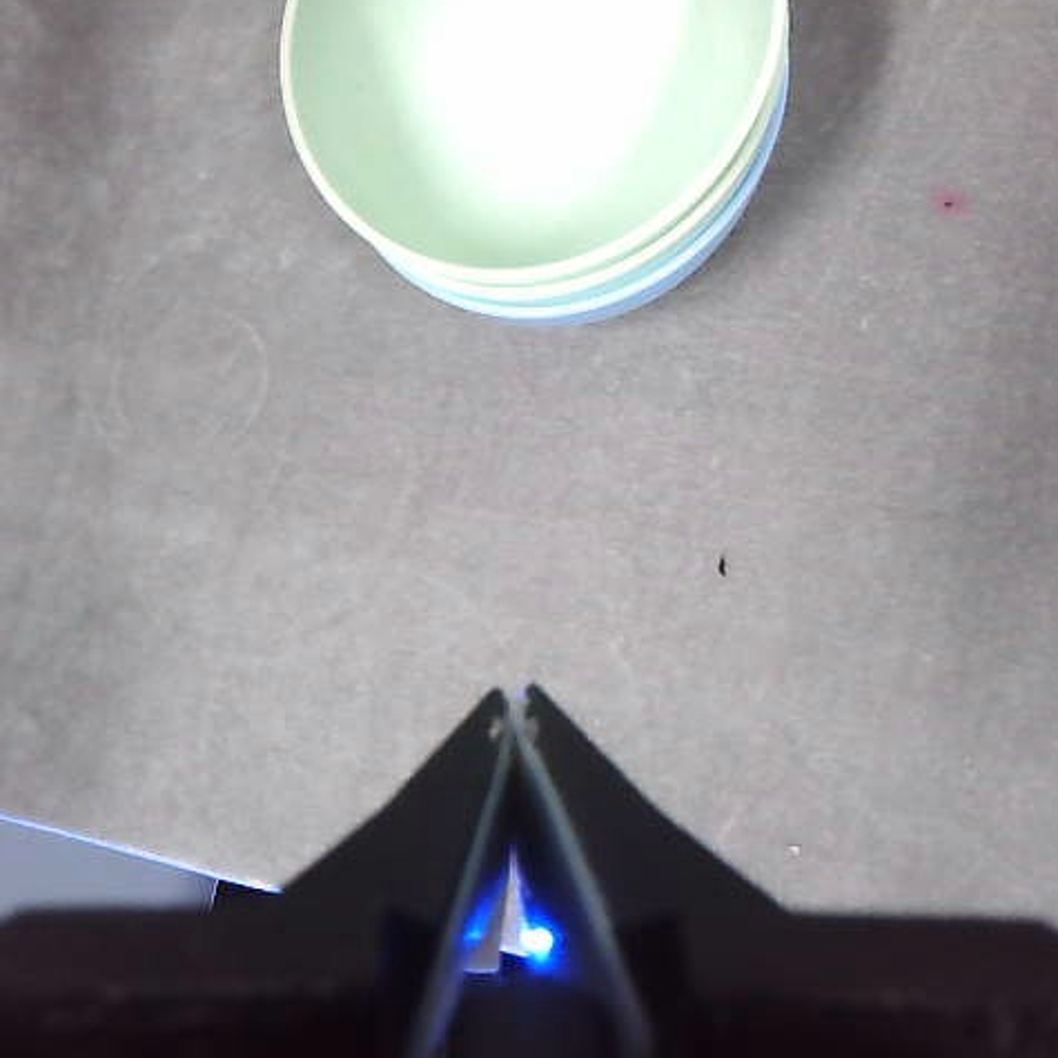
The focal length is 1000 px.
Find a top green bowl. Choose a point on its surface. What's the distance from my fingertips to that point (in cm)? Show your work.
Where the fingertips would meet: at (515, 713), depth ≈ 13.4 cm
Top green bowl: at (533, 130), depth ≈ 35.2 cm
Forward = object depth − fingertip depth = 35.2 − 13.4 = 21.8 cm
Right of the fingertips ≈ 0.6 cm
Down from the fingertips ≈ -16.3 cm
Straight-line distance = √(forward² + right² + down²) = √(21.8² + 0.6² + (-16.3)²) = 27.2 cm
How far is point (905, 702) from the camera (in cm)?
29.8
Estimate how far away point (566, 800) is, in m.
0.098
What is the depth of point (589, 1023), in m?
0.086
